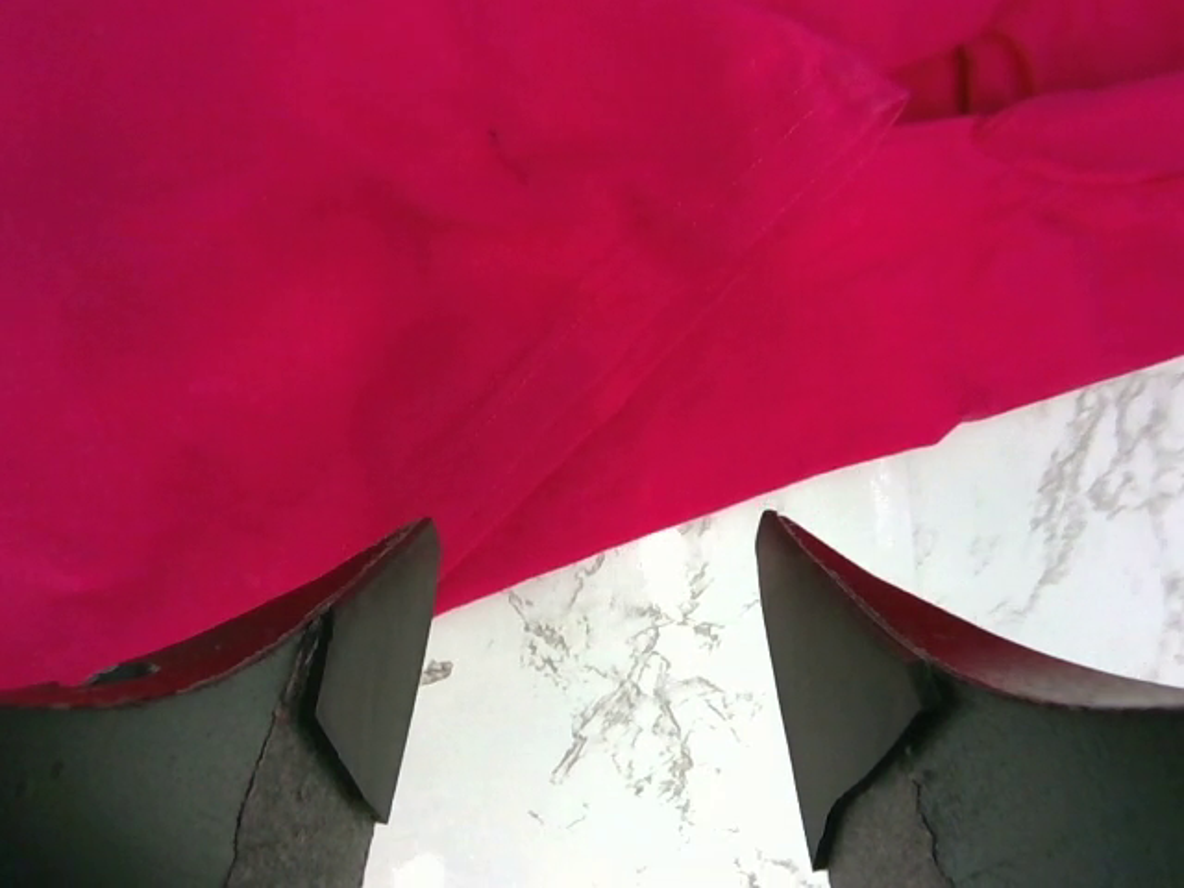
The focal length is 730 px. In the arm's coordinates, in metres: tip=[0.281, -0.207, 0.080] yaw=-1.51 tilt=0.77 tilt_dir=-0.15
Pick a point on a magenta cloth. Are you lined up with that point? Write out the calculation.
Magenta cloth: pixel (552, 278)
Where the gripper would land, going straight down: (551, 482)
Offset right in the image ≈ 0.000 m
Offset up in the image ≈ 0.058 m
Image right, in the arm's axes = (cos(yaw), sin(yaw)) = (cos(-1.51), sin(-1.51)) = (0.061, -0.998)
Image up, in the arm's axes = (-sin(yaw), cos(yaw)) = (0.998, 0.061)
Move = offset right × image right + offset up × image up = 0.000 × (0.061, -0.998) + 0.058 × (0.998, 0.061) = (0.058, 0.004) m
New position = tip + move = (0.281, -0.207) + (0.058, 0.004) = (0.339, -0.203) m
Distance to move = √(0.058² + 0.004²) = 0.058 m
Lined up (within 0.02 m)? 0.058 ≥ 0.02, so no
